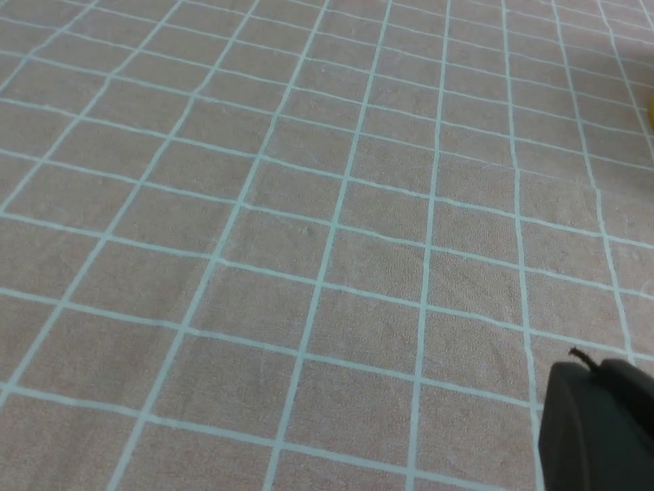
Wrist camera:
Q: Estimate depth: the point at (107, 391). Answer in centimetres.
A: 22.7 cm
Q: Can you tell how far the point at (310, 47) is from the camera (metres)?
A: 0.453 m
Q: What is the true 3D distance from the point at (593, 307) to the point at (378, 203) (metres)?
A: 0.123 m
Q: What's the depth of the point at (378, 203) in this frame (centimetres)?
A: 33.5 cm
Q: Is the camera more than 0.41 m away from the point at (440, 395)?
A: no
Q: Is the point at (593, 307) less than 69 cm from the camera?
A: yes
